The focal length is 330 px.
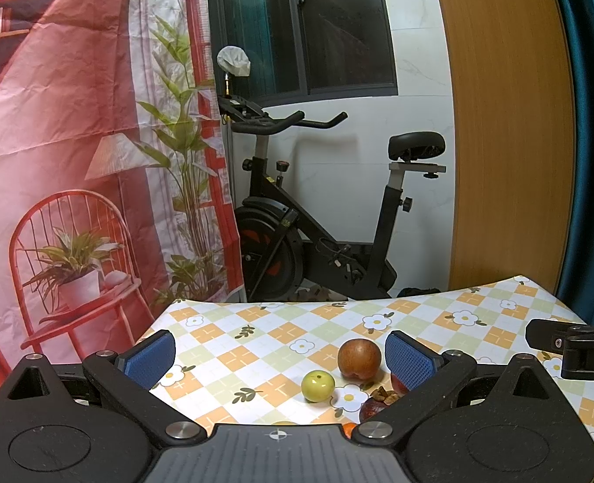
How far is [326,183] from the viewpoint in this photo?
59.37 inches

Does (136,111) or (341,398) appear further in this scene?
(136,111)

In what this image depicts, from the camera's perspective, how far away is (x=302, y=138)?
1.495 meters

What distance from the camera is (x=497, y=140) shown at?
0.613m

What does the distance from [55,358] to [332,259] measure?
3.013 feet

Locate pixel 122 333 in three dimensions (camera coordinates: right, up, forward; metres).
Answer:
(-0.548, -0.288, 0.901)

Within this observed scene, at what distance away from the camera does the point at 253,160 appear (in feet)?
4.337

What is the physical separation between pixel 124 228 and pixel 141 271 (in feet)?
0.504

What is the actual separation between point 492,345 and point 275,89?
5.193ft

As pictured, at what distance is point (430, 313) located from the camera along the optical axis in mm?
591

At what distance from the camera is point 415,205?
1.335 m

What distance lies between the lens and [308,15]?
137.0 cm

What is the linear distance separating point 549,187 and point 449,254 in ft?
2.553

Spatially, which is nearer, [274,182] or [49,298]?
[49,298]

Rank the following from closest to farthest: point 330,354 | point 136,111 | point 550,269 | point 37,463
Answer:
point 37,463 → point 330,354 → point 550,269 → point 136,111

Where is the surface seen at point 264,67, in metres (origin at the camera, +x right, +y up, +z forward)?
(-0.166, 0.968, 1.629)

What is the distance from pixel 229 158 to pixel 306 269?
0.703 m

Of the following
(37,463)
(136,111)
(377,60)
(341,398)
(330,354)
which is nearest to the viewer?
(37,463)

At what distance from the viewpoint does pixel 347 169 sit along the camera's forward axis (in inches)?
56.50

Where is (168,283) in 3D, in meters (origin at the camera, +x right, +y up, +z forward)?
(-0.442, -0.142, 1.066)

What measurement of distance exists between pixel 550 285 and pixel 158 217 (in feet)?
3.845

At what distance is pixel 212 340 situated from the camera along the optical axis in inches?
22.61

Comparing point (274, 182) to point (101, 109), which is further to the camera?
point (274, 182)
